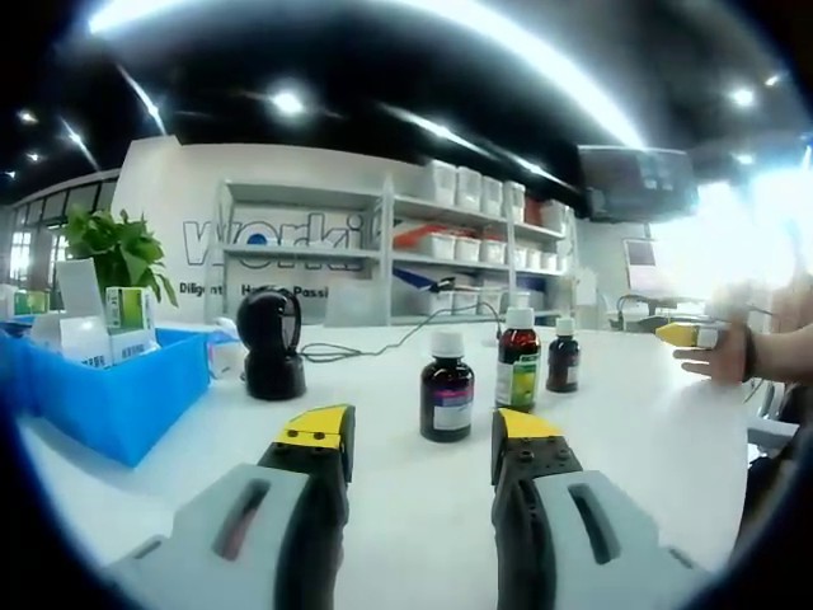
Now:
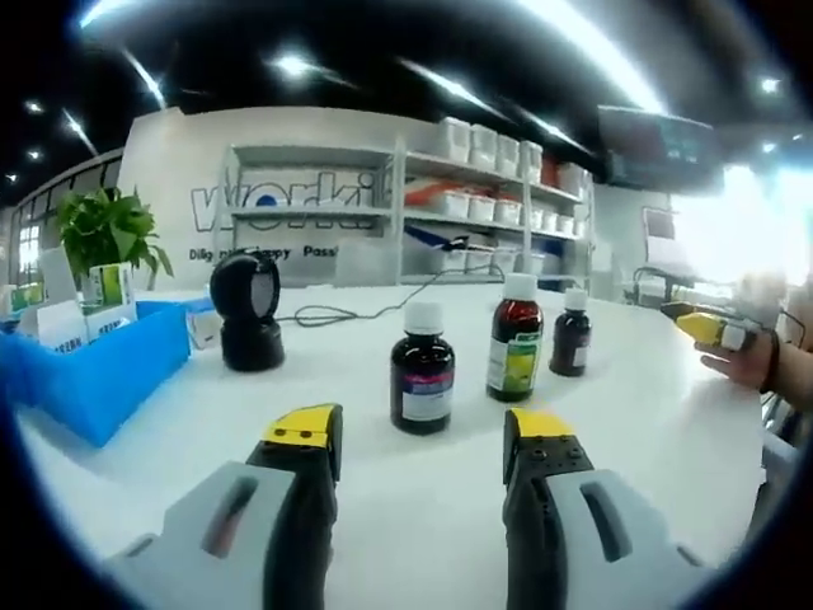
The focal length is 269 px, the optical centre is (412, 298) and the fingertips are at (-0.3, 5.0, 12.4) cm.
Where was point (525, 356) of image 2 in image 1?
[528, 374]
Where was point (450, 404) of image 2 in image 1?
[470, 416]
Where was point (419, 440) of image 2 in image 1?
[438, 450]
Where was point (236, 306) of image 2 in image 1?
[263, 337]
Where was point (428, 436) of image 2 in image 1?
[450, 445]
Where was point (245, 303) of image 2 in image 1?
[274, 333]
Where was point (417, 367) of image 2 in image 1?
[444, 384]
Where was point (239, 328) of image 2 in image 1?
[263, 359]
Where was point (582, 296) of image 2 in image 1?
[570, 324]
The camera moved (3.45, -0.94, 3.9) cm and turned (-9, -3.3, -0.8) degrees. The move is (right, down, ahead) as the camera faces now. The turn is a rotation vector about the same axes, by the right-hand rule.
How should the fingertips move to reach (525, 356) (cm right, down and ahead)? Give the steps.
In image 1: (528, 374)
Lens distortion: too large to triangulate
Depth by eye ~ 20.9 cm
Right of the camera ~ 9.5 cm
Down from the camera ~ 4.9 cm
From the fingertips = (right, down, depth) - fingertips = (9.5, 4.9, 20.9) - (-0.3, 5.0, 12.4) = (9.8, -0.1, 8.5) cm
Between the fingers? no
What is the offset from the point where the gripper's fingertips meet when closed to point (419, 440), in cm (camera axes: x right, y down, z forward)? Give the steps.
In image 1: (438, 450)
Lens distortion: too large to triangulate
Depth by eye ~ 17.2 cm
Right of the camera ~ 0.5 cm
Down from the camera ~ 10.1 cm
From the fingertips = (right, down, depth) - fingertips = (0.5, 10.1, 17.2) - (-0.3, 5.0, 12.4) = (0.8, 5.1, 4.8) cm
Between the fingers? no
